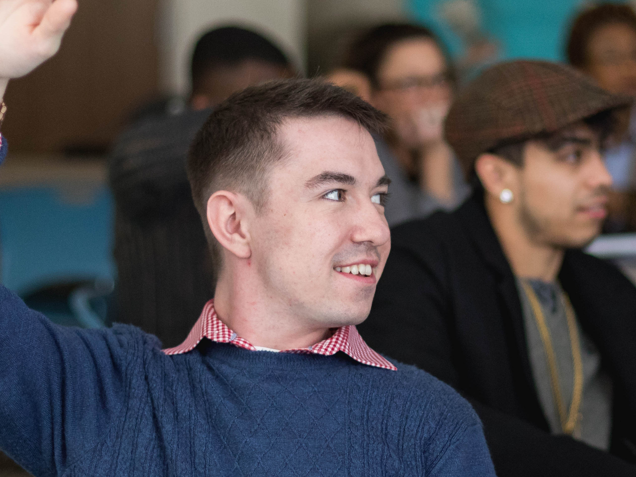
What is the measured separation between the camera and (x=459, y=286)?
184 cm

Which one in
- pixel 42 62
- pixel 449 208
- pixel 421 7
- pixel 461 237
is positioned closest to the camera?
pixel 42 62

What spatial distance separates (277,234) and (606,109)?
83cm

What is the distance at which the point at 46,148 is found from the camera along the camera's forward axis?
20.6ft

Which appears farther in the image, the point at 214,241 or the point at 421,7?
the point at 421,7

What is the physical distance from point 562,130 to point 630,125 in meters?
1.98

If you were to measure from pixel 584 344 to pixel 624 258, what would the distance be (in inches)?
53.9

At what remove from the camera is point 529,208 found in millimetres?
1957

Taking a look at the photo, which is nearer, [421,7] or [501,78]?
[501,78]

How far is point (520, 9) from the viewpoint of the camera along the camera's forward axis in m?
5.25

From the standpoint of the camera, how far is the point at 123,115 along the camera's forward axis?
617 centimetres

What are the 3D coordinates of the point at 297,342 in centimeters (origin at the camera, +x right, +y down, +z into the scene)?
(-2, 10, 129)

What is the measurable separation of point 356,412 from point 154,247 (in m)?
1.33

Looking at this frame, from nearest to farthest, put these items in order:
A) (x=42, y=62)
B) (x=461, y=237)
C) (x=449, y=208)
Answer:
(x=42, y=62)
(x=461, y=237)
(x=449, y=208)

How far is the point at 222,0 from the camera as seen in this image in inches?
233

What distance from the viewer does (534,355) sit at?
1911 mm

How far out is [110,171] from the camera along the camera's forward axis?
8.42ft

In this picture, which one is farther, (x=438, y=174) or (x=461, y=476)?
(x=438, y=174)

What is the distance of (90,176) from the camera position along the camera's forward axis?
4.87 metres

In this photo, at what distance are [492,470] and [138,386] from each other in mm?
340

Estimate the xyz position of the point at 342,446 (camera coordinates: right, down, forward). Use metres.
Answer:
(0.02, 0.19, 1.22)

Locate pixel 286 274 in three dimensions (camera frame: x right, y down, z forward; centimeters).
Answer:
(-3, 3, 126)

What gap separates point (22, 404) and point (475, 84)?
1.03 meters
